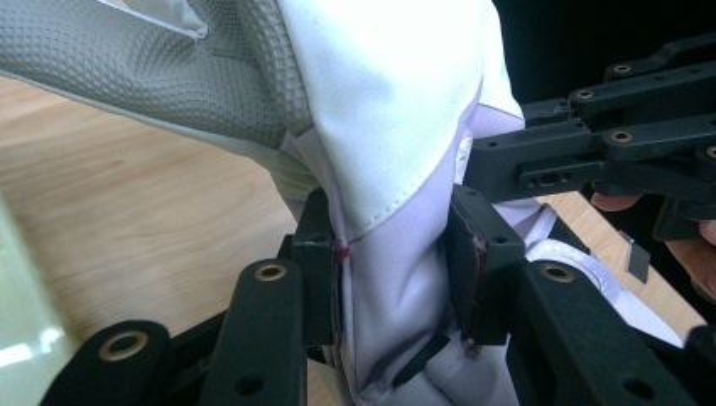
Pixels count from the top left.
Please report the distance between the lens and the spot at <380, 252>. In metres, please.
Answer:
0.078 m from the camera.
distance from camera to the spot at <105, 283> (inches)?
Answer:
Roughly 8.6 in.
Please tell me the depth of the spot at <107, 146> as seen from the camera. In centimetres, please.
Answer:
Roughly 26.6 cm from the viewpoint.
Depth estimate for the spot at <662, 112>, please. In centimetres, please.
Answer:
About 13.2 cm from the camera.
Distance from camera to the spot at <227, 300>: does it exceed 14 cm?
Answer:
yes
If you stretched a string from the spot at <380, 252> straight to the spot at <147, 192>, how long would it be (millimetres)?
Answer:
237 mm or so.
